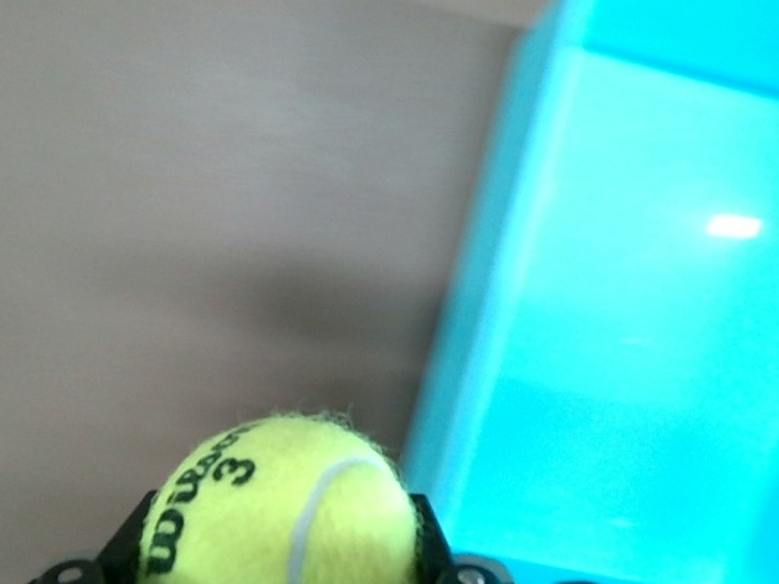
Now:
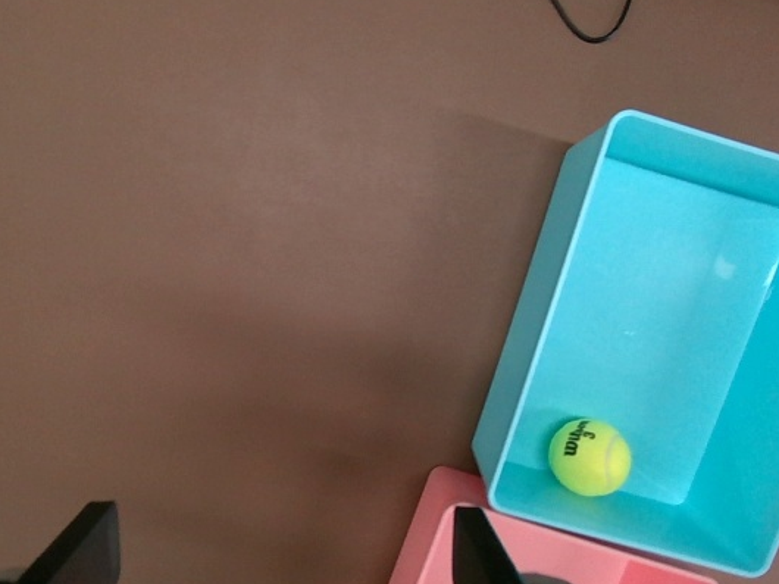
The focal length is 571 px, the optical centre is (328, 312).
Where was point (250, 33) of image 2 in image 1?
out of view
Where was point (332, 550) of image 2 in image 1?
out of view
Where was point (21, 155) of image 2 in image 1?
out of view
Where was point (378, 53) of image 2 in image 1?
out of view
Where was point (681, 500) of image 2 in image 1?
out of view
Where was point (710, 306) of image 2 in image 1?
[754, 293]
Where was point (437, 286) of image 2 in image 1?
[313, 281]
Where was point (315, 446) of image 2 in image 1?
hidden
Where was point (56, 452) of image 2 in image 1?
out of view
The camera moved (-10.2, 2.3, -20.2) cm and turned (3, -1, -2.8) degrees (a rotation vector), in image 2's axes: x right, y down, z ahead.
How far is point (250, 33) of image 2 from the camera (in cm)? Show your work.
In image 1: out of view, so can't triangulate
Estimated depth ≈ 49.6 cm
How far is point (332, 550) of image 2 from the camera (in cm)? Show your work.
In image 1: out of view, so can't triangulate
Estimated depth ≈ 56.0 cm
